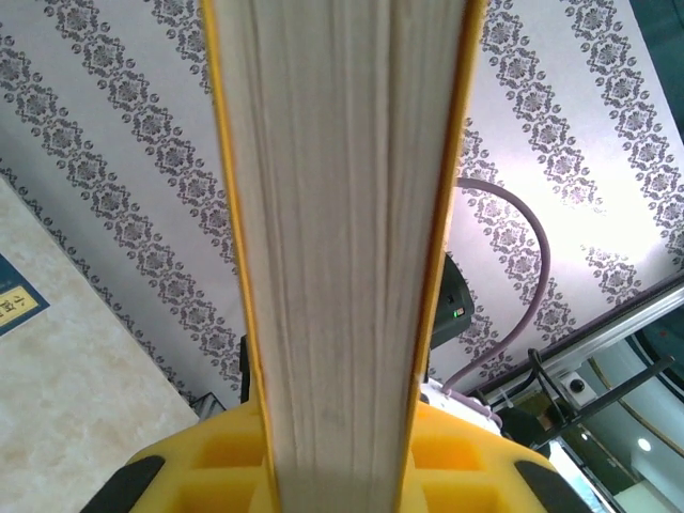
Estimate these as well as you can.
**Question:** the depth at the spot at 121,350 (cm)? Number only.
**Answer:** 62

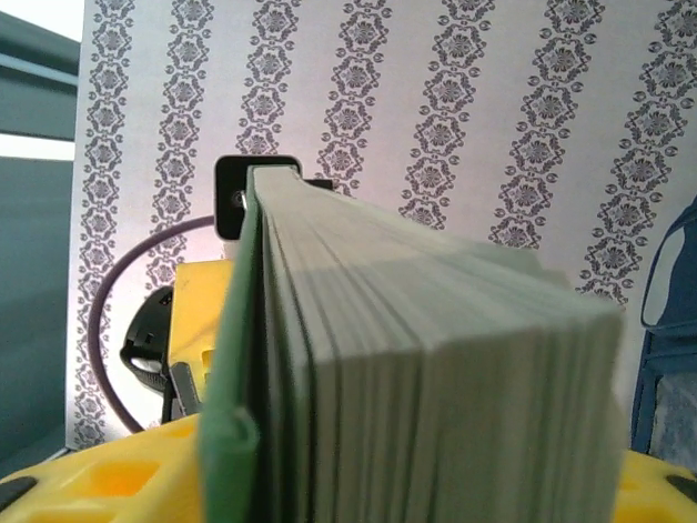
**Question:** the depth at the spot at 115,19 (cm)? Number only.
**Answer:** 69

